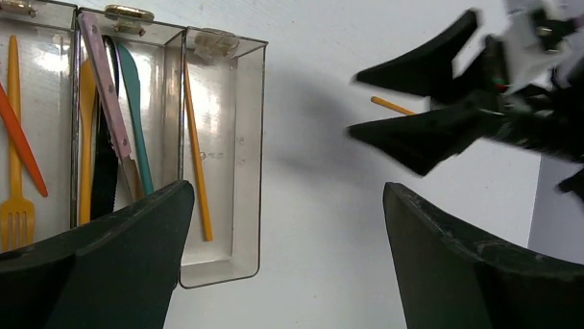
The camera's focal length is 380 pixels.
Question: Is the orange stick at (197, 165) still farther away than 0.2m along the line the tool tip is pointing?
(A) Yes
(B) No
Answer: B

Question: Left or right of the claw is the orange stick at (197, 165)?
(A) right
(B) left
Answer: B

